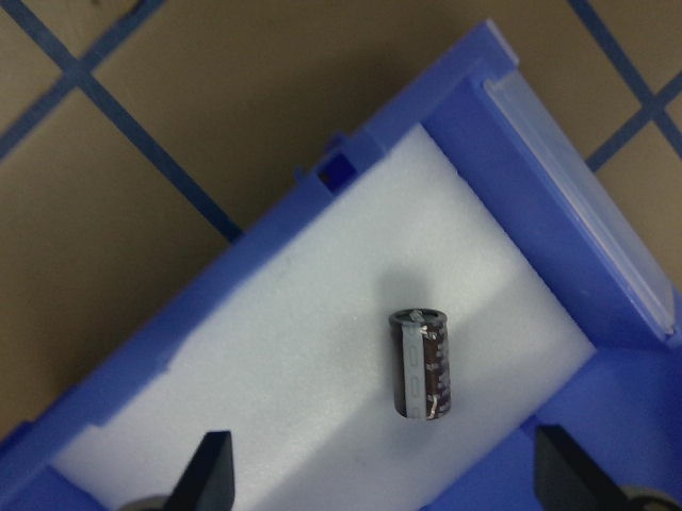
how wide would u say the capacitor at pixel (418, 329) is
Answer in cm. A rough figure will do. approximately 3 cm
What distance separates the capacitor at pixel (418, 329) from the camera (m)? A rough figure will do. approximately 0.27 m
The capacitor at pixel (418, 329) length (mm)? approximately 62 mm
